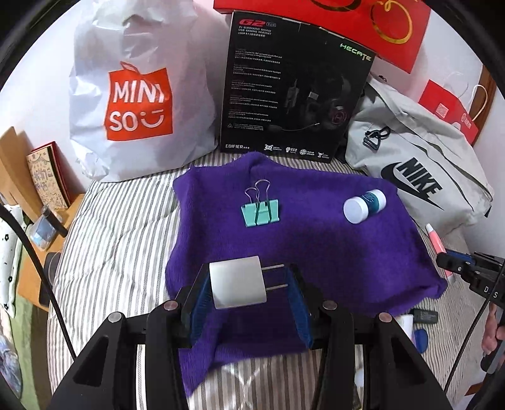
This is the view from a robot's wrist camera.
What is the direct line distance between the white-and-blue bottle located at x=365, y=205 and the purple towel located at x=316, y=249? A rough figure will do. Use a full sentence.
The real-world distance between the white-and-blue bottle and the purple towel is approximately 4 inches.
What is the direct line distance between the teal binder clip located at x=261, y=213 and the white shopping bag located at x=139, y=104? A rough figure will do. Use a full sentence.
The real-world distance between the teal binder clip and the white shopping bag is approximately 7 inches.
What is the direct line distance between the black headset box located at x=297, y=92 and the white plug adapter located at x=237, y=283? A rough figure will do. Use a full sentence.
The real-world distance between the black headset box and the white plug adapter is approximately 10 inches.
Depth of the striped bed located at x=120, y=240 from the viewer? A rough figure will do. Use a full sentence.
Along the camera's viewing axis, the striped bed is 8 inches out.
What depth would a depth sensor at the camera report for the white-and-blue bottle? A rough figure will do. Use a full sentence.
From the viewpoint of this photo, the white-and-blue bottle is 9 inches away.
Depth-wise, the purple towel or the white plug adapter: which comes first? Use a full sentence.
Comparing how far the purple towel and the white plug adapter are from the camera, the nearer is the white plug adapter.
